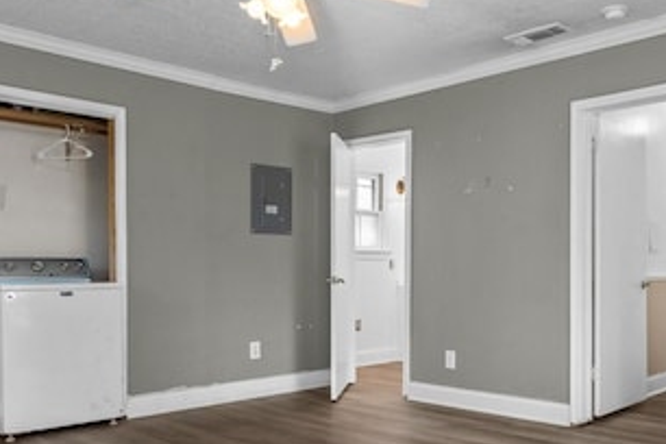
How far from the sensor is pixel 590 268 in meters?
4.10

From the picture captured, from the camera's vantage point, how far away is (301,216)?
18.8ft

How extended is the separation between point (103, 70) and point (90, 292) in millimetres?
1465

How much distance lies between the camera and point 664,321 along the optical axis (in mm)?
5177

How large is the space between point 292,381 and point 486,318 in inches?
69.6

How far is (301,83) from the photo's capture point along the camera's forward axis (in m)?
5.35

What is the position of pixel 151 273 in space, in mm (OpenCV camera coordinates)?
(-1198, 373, 4905)

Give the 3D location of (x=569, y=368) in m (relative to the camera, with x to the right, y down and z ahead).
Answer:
(1.47, 0.91, 4.01)

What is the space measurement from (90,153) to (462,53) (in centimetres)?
253

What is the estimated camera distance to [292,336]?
5.55 meters

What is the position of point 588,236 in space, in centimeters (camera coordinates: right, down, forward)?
(160, 8, 410)

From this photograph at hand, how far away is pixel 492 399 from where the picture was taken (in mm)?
4430

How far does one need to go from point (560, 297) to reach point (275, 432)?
1.94 m

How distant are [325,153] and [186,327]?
73.4 inches

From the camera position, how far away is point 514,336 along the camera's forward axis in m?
4.36

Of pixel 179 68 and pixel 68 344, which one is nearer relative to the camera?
pixel 68 344

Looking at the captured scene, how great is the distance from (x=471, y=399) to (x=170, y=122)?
284cm

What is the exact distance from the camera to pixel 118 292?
451cm

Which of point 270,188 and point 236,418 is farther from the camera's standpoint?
point 270,188

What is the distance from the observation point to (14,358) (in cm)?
409

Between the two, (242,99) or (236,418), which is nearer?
(236,418)
